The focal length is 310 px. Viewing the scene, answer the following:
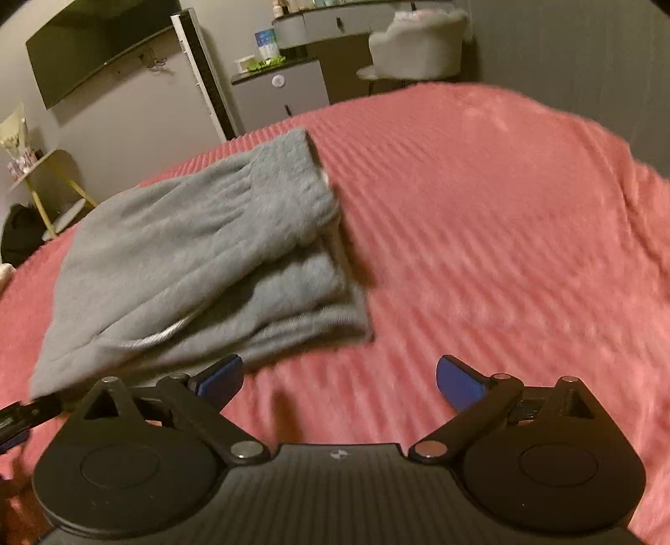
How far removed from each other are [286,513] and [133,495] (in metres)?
0.028

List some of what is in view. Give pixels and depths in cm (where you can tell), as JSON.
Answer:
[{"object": "white chair", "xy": [419, 46], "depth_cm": 93.9}, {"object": "wall TV", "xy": [101, 46]}, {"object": "pants", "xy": [189, 260], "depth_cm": 18.8}, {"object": "white drawstring", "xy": [159, 336], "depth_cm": 16.7}]

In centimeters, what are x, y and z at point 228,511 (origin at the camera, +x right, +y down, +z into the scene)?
(-1.8, 3.7, 3.9)

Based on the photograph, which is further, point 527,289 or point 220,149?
point 220,149

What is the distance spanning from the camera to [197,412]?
0.069 m

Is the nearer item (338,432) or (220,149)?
(338,432)

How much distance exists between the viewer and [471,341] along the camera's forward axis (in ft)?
0.579

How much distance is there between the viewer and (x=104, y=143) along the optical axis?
1.311m

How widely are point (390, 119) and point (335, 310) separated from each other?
0.372 m

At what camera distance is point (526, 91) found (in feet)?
3.082

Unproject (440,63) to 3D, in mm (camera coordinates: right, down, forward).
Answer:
(413, -918, 1005)

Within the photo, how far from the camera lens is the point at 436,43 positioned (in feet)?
3.029

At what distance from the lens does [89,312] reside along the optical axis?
0.691ft

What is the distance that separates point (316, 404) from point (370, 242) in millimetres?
136

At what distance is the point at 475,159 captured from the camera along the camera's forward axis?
31.1 cm

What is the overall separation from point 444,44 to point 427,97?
82.6 cm

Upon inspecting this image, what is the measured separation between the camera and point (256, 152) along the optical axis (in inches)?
9.48

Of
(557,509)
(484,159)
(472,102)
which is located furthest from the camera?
(472,102)
